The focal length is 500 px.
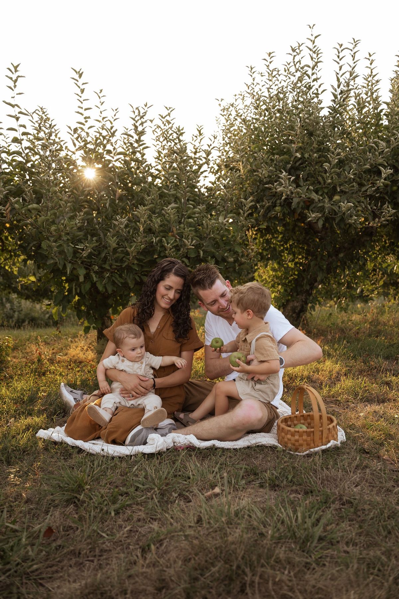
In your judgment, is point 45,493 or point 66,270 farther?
point 66,270

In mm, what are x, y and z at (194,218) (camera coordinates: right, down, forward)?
(-57, -896, 5527)

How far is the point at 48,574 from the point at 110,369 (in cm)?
199

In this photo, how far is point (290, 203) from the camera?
6305 millimetres

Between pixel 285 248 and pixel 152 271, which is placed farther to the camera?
pixel 285 248

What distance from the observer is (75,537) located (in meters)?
2.62

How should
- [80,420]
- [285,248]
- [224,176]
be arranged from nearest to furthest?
[80,420] < [224,176] < [285,248]

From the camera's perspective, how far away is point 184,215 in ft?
17.6

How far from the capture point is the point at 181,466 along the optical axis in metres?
3.42

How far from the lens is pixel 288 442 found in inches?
144

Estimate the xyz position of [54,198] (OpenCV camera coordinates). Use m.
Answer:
(-1.42, -0.99, 4.89)

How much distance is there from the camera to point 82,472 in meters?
3.25

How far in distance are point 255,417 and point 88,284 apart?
7.47 feet

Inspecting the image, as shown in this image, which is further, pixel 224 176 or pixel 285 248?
pixel 285 248

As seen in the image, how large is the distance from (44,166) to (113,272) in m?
1.26

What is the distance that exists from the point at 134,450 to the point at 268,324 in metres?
1.41

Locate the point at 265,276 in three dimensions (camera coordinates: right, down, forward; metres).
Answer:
(1.02, -0.36, 7.72)

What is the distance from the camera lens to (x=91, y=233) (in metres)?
5.19

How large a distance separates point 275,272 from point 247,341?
3.80 m

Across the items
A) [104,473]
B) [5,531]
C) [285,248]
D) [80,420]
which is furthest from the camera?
[285,248]

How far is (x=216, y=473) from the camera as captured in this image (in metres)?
3.29

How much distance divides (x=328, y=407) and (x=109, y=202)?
305cm

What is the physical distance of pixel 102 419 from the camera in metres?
3.94
